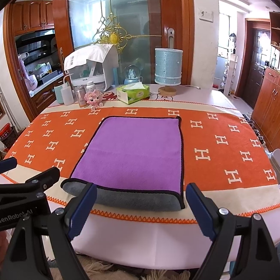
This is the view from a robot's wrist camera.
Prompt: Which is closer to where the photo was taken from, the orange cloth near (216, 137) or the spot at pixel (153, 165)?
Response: the spot at pixel (153, 165)

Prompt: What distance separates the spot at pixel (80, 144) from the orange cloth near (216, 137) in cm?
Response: 46.8 cm

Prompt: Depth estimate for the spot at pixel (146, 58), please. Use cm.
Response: 75.1 cm

